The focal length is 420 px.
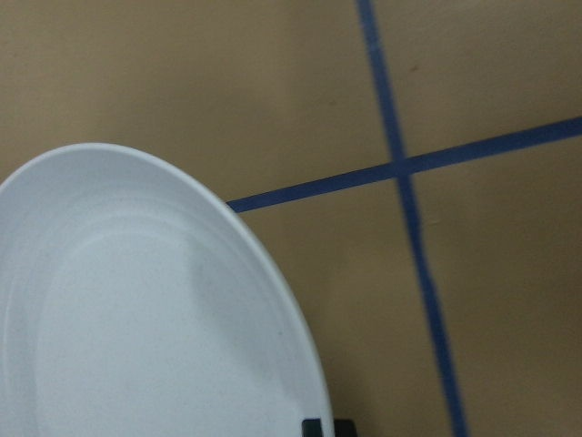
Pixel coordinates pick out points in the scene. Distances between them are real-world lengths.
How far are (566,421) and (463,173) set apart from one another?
15.3cm

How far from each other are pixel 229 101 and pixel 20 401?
0.730 ft

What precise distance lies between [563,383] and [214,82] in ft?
0.969

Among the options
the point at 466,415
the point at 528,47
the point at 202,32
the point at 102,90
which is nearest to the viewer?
the point at 528,47

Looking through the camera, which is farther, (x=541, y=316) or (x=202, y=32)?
(x=202, y=32)

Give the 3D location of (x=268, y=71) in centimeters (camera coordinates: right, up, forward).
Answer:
(-1.6, 10.1, 29.3)

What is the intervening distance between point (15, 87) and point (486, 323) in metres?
0.438

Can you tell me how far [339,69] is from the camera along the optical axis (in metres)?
0.273

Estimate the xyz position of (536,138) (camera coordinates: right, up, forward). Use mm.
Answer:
(136, 44, 234)

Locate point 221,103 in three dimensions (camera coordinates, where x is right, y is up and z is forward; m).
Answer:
(-0.052, 0.083, 0.308)

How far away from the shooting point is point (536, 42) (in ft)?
0.759

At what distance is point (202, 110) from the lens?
0.314 metres

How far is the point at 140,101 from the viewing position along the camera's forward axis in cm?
33.5

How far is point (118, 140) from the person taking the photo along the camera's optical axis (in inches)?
13.58

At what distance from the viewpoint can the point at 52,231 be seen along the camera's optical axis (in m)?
0.215

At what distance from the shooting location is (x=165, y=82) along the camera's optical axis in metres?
0.325

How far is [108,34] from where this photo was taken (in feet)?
1.131

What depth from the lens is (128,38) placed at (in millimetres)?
337

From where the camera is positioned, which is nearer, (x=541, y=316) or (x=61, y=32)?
(x=541, y=316)

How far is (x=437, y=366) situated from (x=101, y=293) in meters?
0.200

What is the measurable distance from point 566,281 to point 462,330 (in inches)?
2.49

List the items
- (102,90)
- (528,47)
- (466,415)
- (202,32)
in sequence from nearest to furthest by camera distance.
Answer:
(528,47) < (466,415) < (202,32) < (102,90)

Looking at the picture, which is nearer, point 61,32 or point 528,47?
point 528,47
